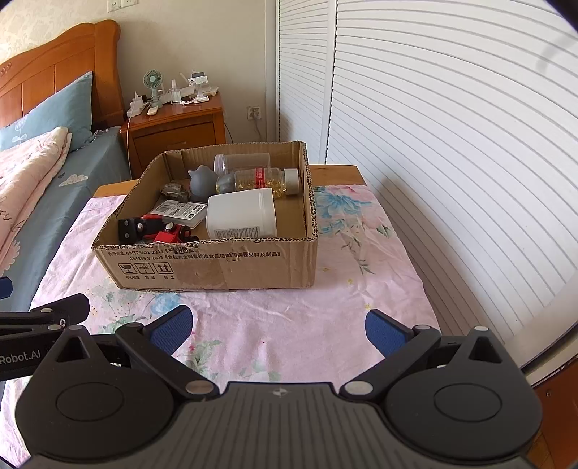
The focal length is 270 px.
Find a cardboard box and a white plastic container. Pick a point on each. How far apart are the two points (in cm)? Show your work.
Cardboard box: at (284, 261), depth ≈ 26.5 cm
White plastic container: at (245, 214), depth ≈ 31.2 cm
Offset across the image ≈ 6.9 cm
Depth offset = 31.2 - 26.5 = 4.7 cm
Total distance = sqrt(offset across the image^2 + depth offset^2) = sqrt(6.9^2 + 4.7^2) = 8.3 cm
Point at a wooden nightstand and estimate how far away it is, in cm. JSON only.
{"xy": [177, 126], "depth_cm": 102.1}
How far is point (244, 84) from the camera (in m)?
1.309
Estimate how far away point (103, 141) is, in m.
0.910
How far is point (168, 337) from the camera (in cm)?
10.2
